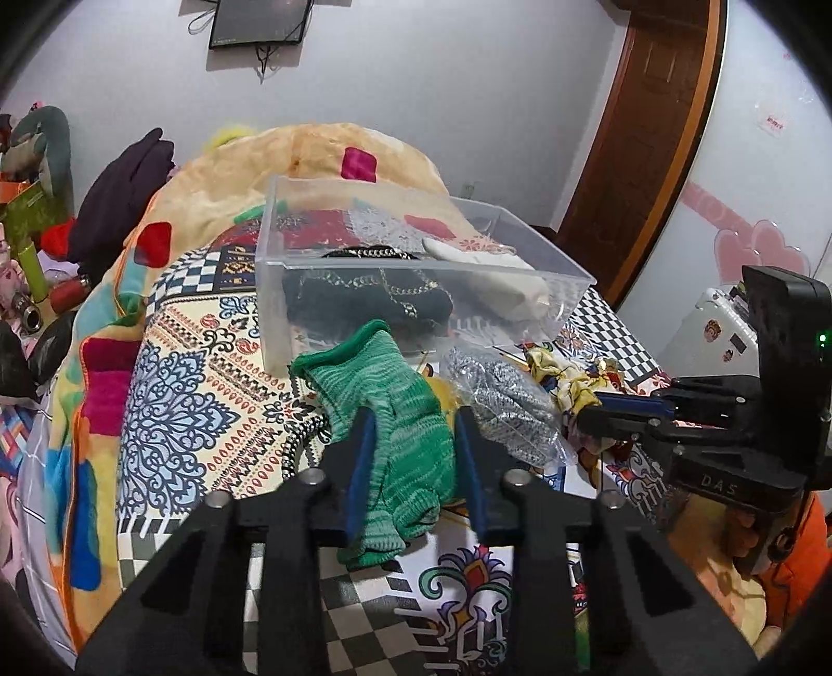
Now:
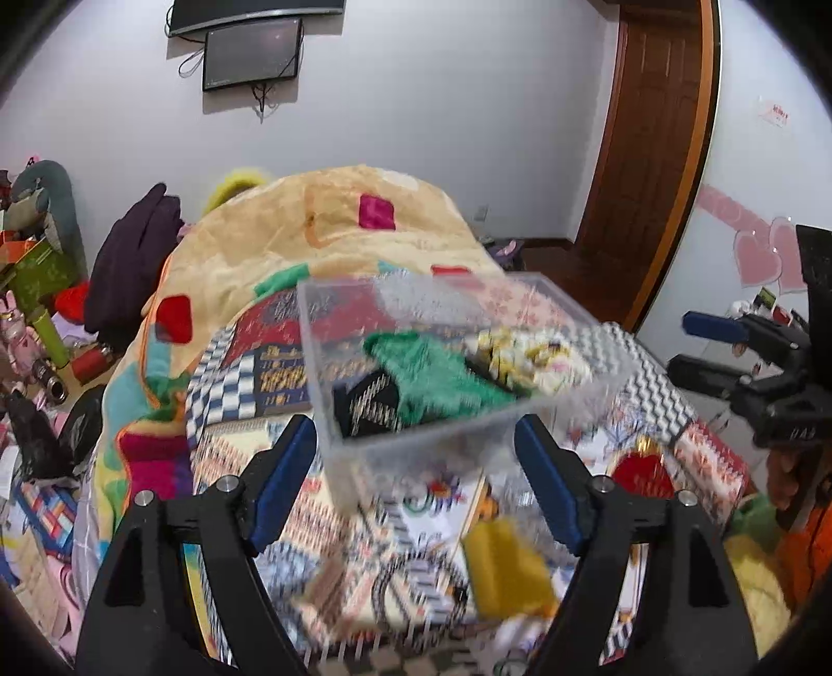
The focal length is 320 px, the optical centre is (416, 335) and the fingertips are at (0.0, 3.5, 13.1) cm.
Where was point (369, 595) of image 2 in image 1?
[282, 454]
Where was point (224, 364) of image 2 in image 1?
[193, 263]
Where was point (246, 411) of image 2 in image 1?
[204, 287]
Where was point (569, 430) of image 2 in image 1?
[521, 342]
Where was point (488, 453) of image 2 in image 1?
[432, 343]
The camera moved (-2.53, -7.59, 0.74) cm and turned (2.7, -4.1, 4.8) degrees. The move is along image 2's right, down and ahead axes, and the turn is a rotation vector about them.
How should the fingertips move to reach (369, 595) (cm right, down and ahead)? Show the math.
Match in image 1: (282, 454)
Lens distortion: too large to triangulate
Estimated depth ~ 13.8 cm
Right of the camera ~ -2.7 cm
Down from the camera ~ 15.0 cm
From the fingertips = (right, down, depth) - fingertips = (-2.7, 15.0, 13.8) - (0.0, 3.5, 13.1) = (-2.7, 11.5, 0.7) cm
Is that point where the fingertips would close? no
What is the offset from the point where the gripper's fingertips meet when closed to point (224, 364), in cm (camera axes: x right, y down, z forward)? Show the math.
Match in image 1: (193, 263)
Lens distortion: too large to triangulate
Estimated depth ~ 29.8 cm
Right of the camera ~ -20.6 cm
Down from the camera ~ 3.0 cm
From the fingertips = (right, down, depth) - fingertips = (-20.6, 3.0, 29.8) - (0.0, 3.5, 13.1) = (-20.6, -0.5, 16.7) cm
Is that point where the fingertips would close? no
